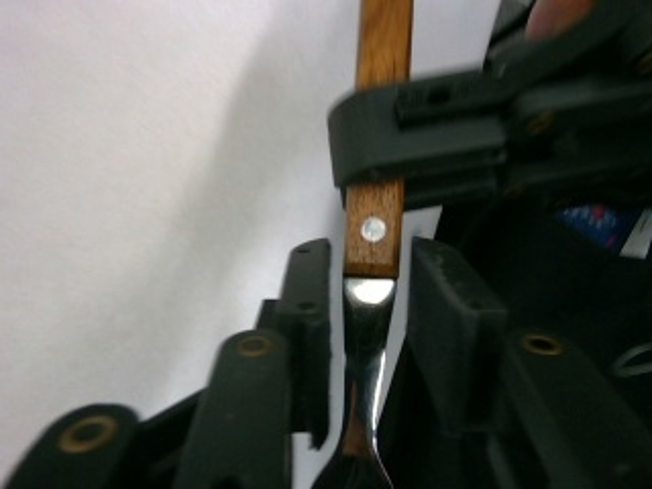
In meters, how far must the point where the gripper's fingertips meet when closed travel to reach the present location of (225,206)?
0.072

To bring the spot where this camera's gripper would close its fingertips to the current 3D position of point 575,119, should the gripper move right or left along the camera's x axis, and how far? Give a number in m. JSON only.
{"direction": "right", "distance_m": 0.043}

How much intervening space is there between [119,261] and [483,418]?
126 mm

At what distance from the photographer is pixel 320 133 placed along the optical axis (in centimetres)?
17.8

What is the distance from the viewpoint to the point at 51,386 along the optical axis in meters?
0.140

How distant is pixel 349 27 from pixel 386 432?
0.167 m

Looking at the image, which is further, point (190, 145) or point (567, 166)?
point (190, 145)

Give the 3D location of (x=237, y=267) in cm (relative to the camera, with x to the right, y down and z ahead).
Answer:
(-3.2, 0.9, 16.1)

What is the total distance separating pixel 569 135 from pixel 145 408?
0.151 metres

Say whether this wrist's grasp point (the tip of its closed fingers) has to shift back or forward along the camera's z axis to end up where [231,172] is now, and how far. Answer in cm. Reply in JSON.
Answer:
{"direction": "forward", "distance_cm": 5.2}

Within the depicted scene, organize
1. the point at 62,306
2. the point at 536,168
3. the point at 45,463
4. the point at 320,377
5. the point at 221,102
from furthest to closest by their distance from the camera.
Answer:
1. the point at 221,102
2. the point at 62,306
3. the point at 536,168
4. the point at 320,377
5. the point at 45,463

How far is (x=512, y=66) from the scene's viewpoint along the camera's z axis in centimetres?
9.2

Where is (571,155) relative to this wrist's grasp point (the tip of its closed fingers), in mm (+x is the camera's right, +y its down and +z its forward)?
(54, -31, 3)

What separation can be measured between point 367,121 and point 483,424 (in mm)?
59

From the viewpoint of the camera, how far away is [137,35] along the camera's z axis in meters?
0.162

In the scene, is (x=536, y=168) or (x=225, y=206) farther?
(x=225, y=206)

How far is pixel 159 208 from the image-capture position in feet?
0.513

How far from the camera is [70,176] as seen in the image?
0.149m

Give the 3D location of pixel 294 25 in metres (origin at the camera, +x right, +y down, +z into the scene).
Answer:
(-0.013, -0.090, 0.181)

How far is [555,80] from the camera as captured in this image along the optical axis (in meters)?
0.091

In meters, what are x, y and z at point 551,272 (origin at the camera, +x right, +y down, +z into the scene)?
(0.109, 0.013, 0.211)

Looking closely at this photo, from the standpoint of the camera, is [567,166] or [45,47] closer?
[567,166]

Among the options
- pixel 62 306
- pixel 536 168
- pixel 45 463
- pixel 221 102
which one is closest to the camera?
pixel 45 463

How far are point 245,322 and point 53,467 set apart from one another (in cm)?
10.7

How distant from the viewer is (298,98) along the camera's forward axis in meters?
0.177

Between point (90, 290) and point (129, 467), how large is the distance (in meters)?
0.107

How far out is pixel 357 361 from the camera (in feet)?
0.299
